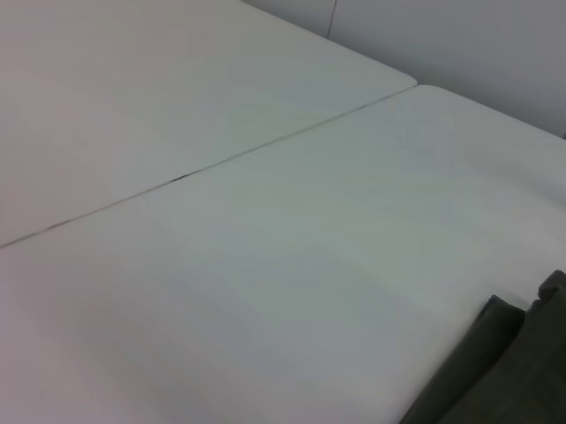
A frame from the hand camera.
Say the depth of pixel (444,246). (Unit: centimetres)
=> I'd say 43.3cm.
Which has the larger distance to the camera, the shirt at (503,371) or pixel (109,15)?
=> Pixel (109,15) sits farther back.
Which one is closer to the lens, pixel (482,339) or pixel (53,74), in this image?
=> Pixel (482,339) is nearer the lens.
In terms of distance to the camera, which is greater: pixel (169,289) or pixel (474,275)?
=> I think pixel (474,275).
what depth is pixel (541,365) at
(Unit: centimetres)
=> About 33.8cm.
